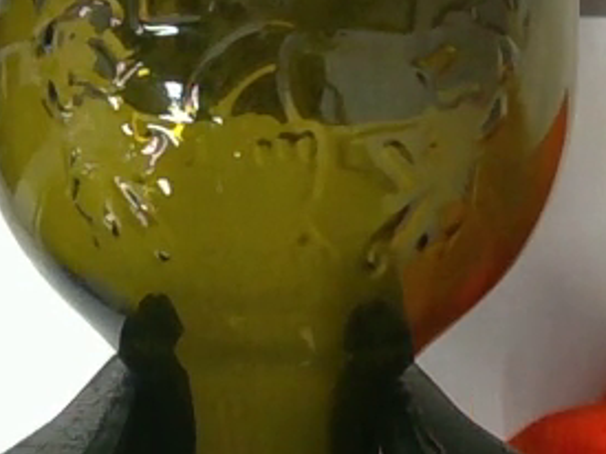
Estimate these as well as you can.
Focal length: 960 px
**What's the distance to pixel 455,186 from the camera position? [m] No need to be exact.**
0.10

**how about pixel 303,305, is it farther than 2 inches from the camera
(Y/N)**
Y

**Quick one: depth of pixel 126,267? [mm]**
100

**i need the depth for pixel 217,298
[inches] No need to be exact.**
4

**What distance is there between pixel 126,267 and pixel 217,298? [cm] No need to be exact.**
1

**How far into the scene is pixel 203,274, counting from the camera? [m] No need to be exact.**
0.10

